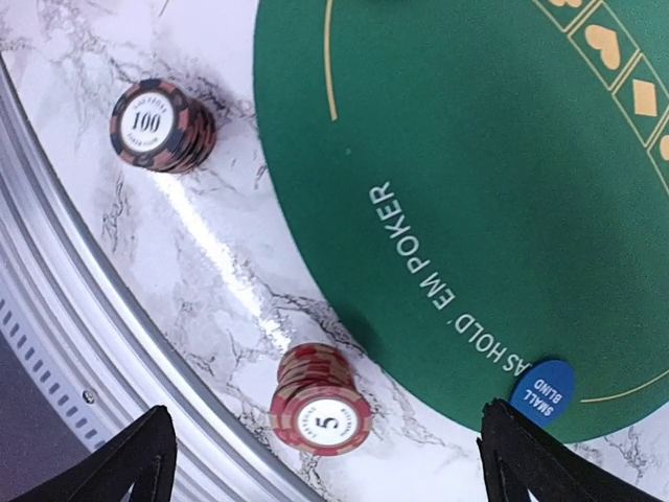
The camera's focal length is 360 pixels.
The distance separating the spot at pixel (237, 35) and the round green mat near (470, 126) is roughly 130 millimetres.
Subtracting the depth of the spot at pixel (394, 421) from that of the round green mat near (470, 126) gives -25 millimetres.
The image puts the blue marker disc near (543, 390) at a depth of 180 millimetres.
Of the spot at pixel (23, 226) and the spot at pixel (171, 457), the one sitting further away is the spot at pixel (23, 226).
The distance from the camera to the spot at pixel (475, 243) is 173 millimetres.
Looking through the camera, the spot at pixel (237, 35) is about 163 millimetres away.
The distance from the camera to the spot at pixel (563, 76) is 159 millimetres.
